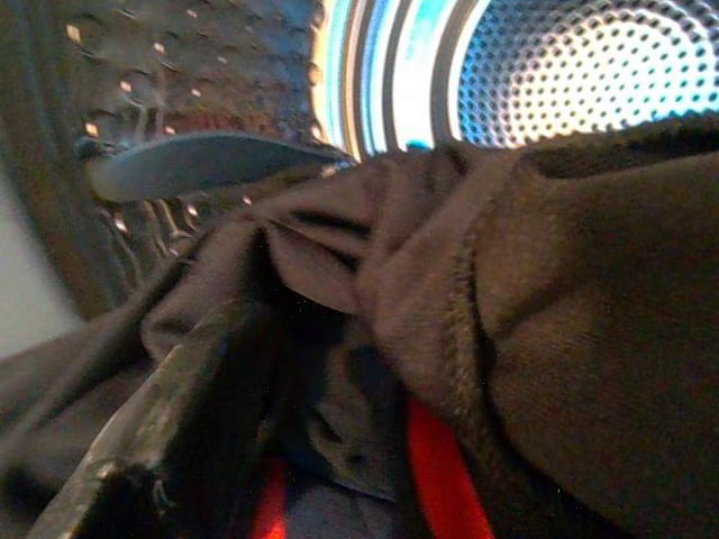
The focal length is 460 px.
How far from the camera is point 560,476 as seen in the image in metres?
0.064

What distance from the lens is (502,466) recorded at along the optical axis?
0.226ft

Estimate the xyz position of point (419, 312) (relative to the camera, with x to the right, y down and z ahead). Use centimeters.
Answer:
(1.0, 0.8, 7.4)

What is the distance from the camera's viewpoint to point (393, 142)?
22.32 inches

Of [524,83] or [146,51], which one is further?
[524,83]

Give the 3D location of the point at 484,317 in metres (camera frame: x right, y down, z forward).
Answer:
(0.018, 0.008, 0.066)

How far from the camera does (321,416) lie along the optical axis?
0.364ft

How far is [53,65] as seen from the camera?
0.753 feet

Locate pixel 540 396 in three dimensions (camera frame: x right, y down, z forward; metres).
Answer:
(0.025, 0.018, 0.063)

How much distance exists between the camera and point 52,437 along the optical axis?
9.5cm

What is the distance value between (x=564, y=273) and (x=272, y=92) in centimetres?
47.6

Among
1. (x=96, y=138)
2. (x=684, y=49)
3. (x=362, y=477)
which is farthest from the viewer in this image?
(x=684, y=49)

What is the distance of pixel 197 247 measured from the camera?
0.113 metres

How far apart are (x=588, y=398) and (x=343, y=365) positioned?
65 millimetres

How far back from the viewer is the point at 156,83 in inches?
12.68

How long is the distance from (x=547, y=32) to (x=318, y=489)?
1.775ft

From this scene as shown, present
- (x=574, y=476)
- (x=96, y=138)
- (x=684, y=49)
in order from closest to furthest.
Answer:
1. (x=574, y=476)
2. (x=96, y=138)
3. (x=684, y=49)

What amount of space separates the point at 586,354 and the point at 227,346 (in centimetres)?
5.4

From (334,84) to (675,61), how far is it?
360 millimetres

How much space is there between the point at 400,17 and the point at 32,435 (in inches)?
21.90

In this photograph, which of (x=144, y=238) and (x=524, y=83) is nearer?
(x=144, y=238)

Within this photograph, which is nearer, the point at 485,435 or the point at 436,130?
the point at 485,435

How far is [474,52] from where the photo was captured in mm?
528
